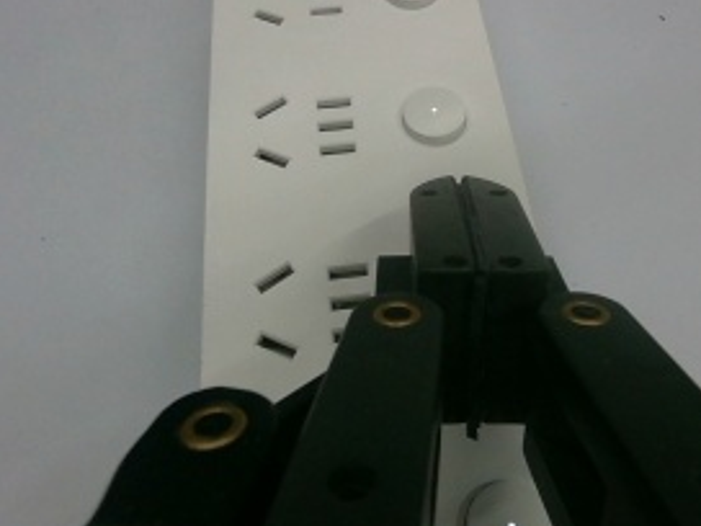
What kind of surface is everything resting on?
A plain, pale grey surface
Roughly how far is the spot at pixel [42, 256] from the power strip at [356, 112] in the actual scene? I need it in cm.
about 9.4 centimetres
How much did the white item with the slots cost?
I can't tell its price from the photo.
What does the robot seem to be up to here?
Possibly pressing a button on a power strip
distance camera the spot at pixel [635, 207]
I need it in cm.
about 14.9 centimetres
